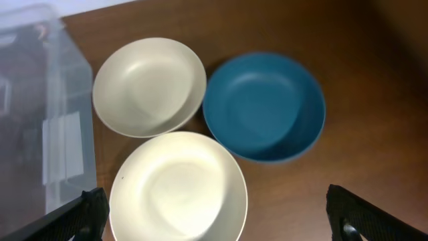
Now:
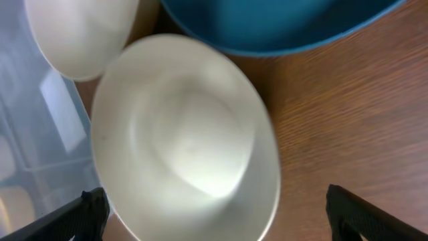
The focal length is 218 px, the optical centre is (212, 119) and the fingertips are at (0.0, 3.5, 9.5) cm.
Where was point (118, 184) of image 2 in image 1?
[119, 214]
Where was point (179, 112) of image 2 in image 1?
[179, 176]
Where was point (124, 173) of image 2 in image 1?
[125, 207]
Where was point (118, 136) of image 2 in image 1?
[132, 179]
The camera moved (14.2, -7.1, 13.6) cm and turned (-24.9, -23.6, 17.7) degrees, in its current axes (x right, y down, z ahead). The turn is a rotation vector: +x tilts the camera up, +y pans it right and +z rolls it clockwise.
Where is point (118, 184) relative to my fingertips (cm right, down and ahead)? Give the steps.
Match in image 1: (119, 214)
Lens distortion: small
Without the rotation = (119, 214) rotated by (24.9, 23.6, -17.7) degrees = (232, 119)
Parallax in x = 232 - 118 = 114 px
Pixels from centre = 232 - 212 = 20 px
Depth = (focal length * move right - pixels from centre * move ahead) / parallax = (218 * 14.2 - 20 * 13.6) / 114 = (3095.6 - 272) / 114 = 2823.6 / 114 = 24.8 cm
Right of the camera = (x - centre x) * depth / focal length = (118 - 212) * 24.8 / 218 = -10.7 cm
Down from the camera = (y - centre y) * depth / focal length = (184 - 119) * 24.8 / 218 = 7.4 cm
Offset = (right, down, depth) - fingertips = (-10.7, 7.4, 24.8) - (0.0, 3.5, 9.5) = (-10.7, 3.9, 15.3) cm
Between the fingers? no
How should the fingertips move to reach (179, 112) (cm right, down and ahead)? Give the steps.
Match in image 1: (179, 176)
Lens distortion: small
Without the rotation = (179, 176) rotated by (24.9, 23.6, -17.7) degrees = (274, 73)
Parallax in x = 274 - 179 = 95 px
Pixels from centre = 274 - 212 = 62 px
Depth = (focal length * move right - pixels from centre * move ahead) / parallax = (218 * 14.2 - 62 * 13.6) / 95 = (3095.6 - 843.2) / 95 = 2252.4 / 95 = 23.7 cm
Right of the camera = (x - centre x) * depth / focal length = (179 - 212) * 23.7 / 218 = -3.6 cm
Down from the camera = (y - centre y) * depth / focal length = (112 - 119) * 23.7 / 218 = -0.8 cm
Offset = (right, down, depth) - fingertips = (-3.6, -0.8, 23.7) - (0.0, 3.5, 9.5) = (-3.6, -4.3, 14.2) cm
Between the fingers? no
